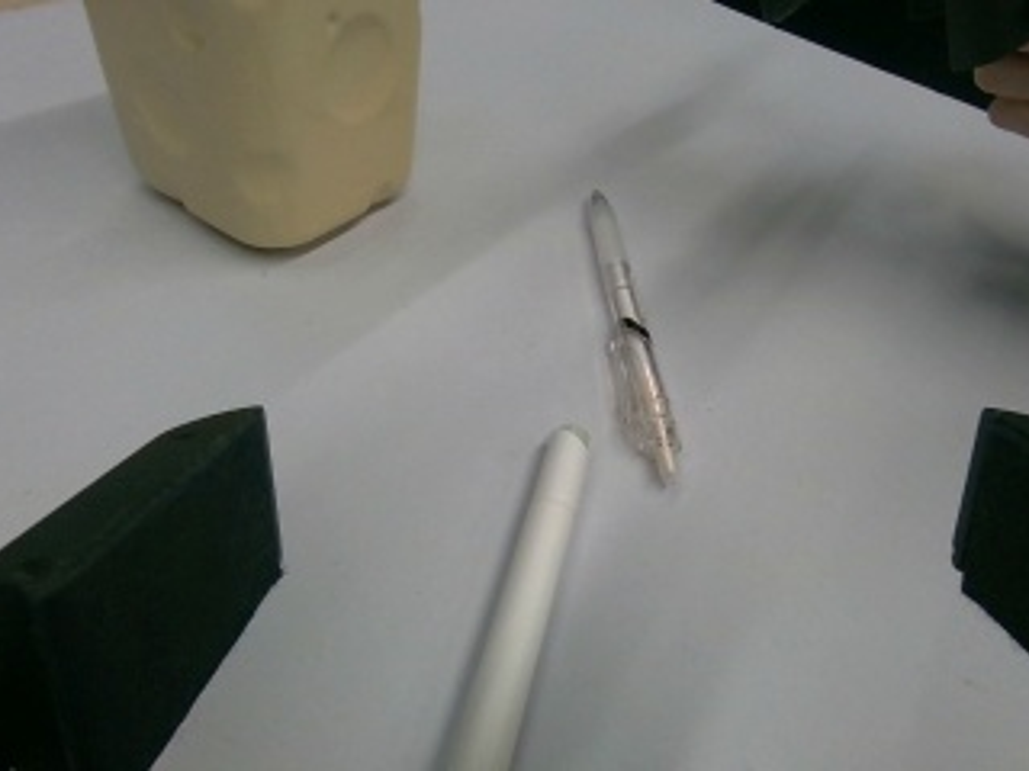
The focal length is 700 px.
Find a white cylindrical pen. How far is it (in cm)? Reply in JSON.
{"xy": [503, 676], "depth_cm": 16.0}
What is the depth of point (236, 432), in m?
0.078
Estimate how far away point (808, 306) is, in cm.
29.5
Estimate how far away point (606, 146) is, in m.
0.351
